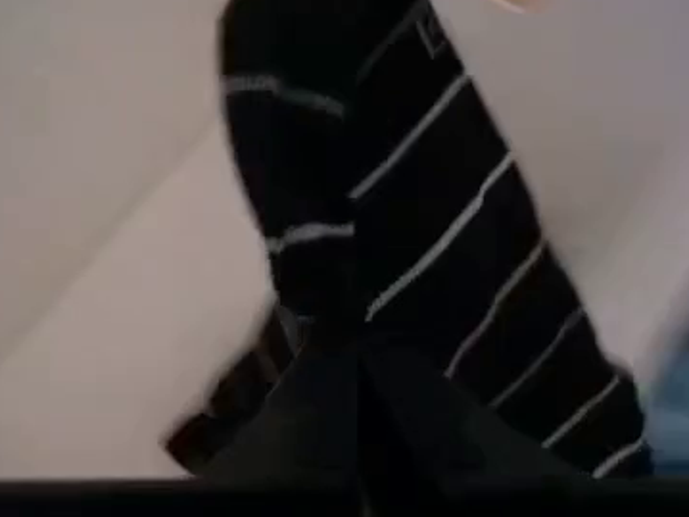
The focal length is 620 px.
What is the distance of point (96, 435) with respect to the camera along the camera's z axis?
0.369 metres

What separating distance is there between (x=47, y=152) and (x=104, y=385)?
0.147 meters

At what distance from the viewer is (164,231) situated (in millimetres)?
413

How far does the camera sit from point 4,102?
0.959ft

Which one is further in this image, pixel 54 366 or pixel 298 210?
pixel 54 366

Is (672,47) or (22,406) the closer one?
(672,47)

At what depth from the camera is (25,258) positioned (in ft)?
1.182

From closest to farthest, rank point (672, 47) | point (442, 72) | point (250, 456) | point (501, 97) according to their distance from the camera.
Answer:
point (250, 456), point (442, 72), point (672, 47), point (501, 97)

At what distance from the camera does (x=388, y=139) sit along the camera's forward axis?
0.437 feet

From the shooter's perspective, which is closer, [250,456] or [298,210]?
[250,456]

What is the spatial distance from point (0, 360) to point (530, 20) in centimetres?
36.7

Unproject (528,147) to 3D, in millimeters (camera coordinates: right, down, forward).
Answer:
(104, -63, 359)

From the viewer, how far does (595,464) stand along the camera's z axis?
17.7 centimetres

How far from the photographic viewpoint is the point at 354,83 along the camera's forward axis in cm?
12.8

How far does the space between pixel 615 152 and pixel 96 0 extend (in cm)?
27.5

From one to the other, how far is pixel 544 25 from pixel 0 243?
30.8 centimetres

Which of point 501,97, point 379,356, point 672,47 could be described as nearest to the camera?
point 379,356

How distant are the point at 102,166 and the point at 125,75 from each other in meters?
0.061

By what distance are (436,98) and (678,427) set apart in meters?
0.191

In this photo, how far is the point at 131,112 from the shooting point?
0.371m

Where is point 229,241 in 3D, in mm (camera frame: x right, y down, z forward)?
(-77, -12, 409)

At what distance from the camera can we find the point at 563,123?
33.2 cm

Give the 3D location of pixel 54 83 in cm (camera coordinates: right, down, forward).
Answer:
(-15.2, -9.1, 31.2)
